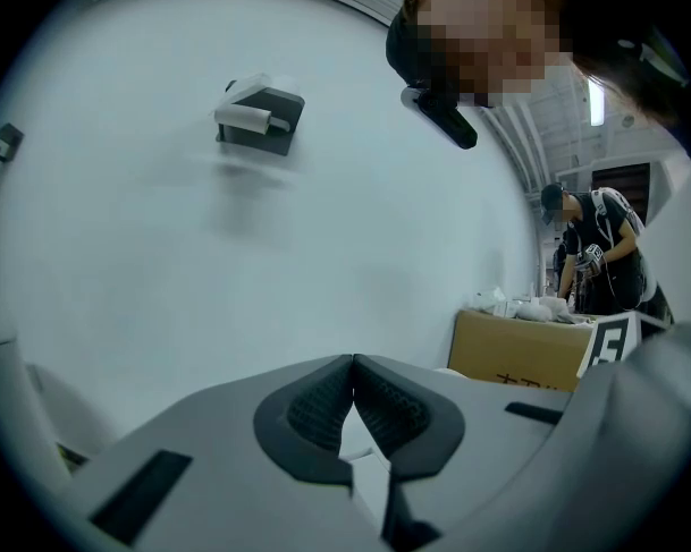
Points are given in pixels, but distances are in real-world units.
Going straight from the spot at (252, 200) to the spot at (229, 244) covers 11 cm.
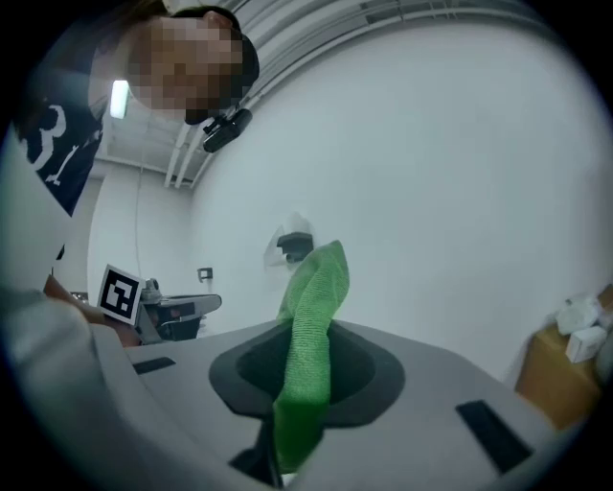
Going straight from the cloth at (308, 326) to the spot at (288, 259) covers 48 cm.
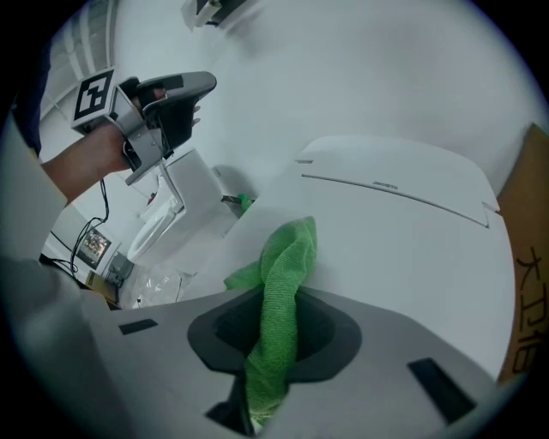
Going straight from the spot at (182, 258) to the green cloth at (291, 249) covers 93 cm.
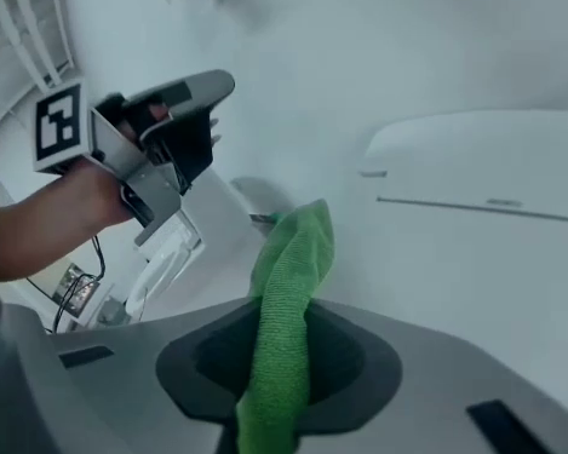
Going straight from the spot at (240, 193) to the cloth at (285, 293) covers 116 cm.
